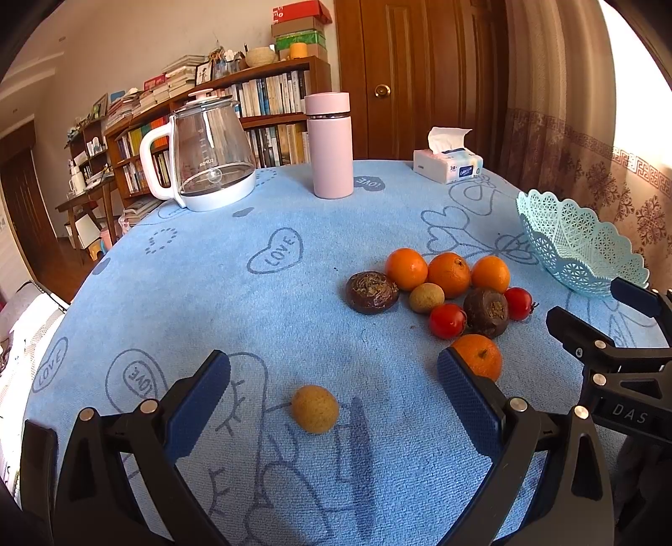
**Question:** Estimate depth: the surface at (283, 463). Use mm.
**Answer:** Looks like 112 millimeters.

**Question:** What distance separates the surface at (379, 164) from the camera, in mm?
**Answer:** 517 millimeters or so.

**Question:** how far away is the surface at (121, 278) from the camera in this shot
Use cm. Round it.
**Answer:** The surface at (121, 278) sits about 24 centimeters away.

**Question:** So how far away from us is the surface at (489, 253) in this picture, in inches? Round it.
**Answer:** Around 10 inches.

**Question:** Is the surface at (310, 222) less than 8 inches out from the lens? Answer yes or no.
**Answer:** no

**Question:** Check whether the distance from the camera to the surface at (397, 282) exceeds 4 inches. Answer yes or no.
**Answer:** yes

